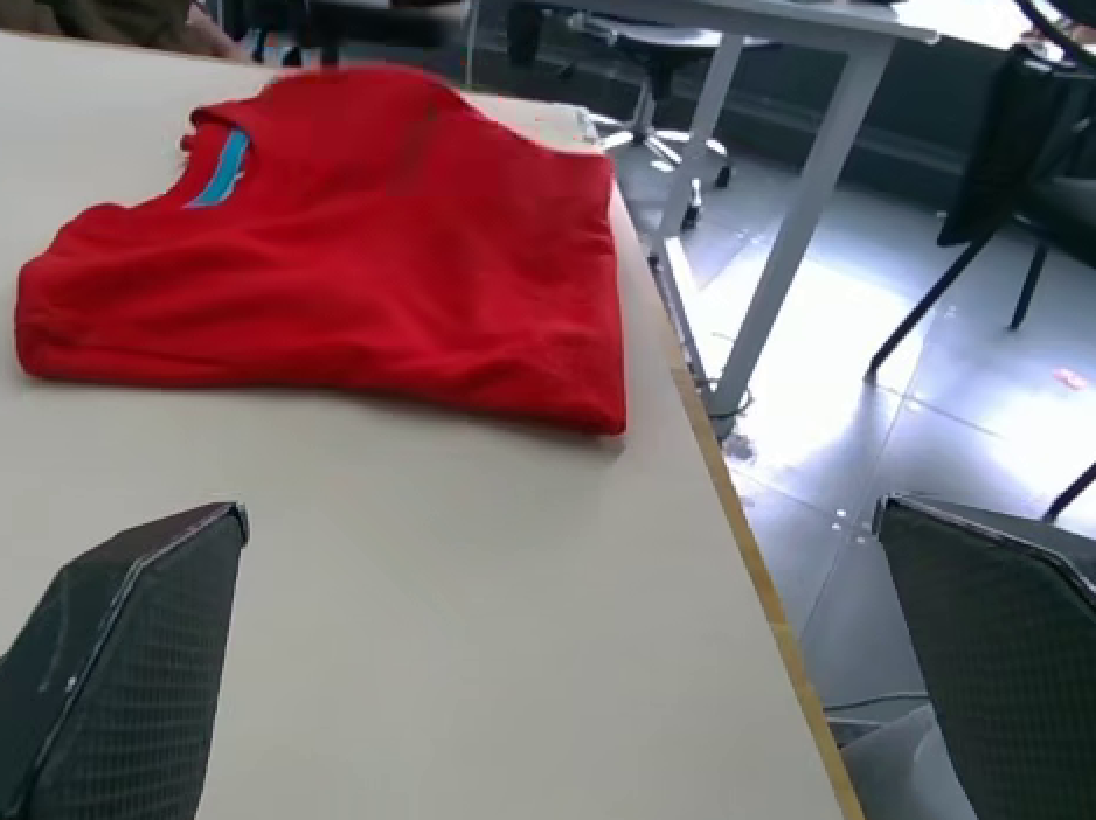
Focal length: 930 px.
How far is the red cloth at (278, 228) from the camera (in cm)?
38.2
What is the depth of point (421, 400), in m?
0.319
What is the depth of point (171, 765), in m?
0.077
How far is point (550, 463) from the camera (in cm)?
30.2
